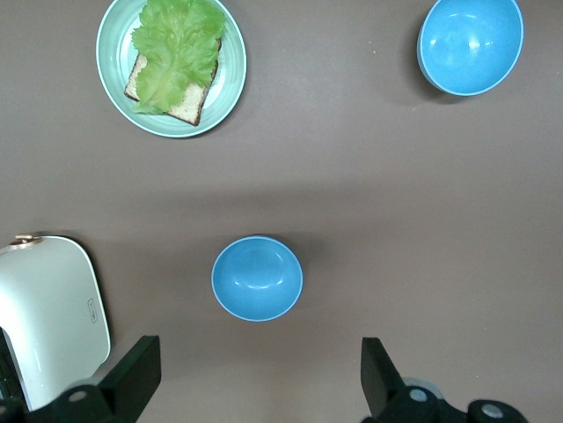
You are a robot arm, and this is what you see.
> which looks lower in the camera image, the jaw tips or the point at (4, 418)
The point at (4, 418).
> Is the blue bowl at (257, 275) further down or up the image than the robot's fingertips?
Up.
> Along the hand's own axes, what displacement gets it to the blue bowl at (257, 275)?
1.3 inches left; 2.7 inches down; 15.0 inches forward.
